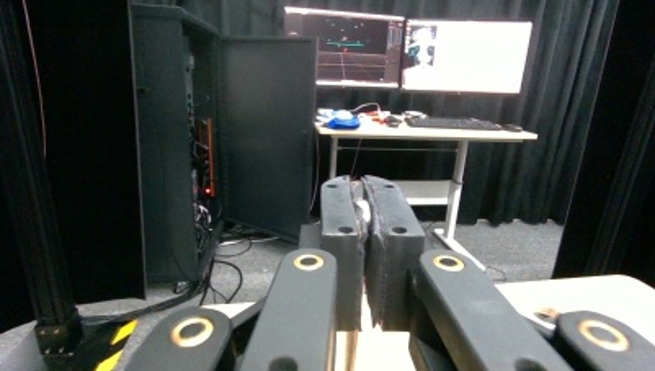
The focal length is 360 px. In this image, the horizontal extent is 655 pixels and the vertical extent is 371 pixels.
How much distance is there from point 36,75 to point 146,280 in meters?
0.748

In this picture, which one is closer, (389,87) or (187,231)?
(187,231)

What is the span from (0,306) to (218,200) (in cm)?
104.9

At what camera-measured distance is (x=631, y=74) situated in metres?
1.259

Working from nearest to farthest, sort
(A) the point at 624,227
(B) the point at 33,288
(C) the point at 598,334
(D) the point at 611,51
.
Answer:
1. (C) the point at 598,334
2. (B) the point at 33,288
3. (D) the point at 611,51
4. (A) the point at 624,227

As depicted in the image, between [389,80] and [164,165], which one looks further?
[389,80]

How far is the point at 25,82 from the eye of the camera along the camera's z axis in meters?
0.961

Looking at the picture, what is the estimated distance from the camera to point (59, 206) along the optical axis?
1.125 meters

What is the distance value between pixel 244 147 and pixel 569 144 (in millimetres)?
2110

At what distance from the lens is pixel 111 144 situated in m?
1.117

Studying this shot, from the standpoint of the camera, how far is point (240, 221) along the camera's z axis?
2026 mm

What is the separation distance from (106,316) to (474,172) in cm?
214.6

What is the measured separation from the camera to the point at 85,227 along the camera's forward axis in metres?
1.170

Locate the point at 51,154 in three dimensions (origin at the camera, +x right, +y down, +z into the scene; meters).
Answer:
(-0.851, -0.096, 1.072)

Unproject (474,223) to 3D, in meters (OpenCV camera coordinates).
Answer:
(1.015, 0.260, 2.460)

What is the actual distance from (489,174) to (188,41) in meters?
1.968

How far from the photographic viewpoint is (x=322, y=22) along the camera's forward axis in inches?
65.84

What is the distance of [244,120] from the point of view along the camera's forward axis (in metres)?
1.812

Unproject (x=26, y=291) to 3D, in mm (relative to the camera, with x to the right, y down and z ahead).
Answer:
(-968, 342, 1117)

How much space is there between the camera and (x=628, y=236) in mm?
1412

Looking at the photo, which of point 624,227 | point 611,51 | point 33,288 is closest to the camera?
point 33,288

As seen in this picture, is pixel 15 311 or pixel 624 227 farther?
pixel 624 227

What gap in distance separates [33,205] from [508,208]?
2.555m
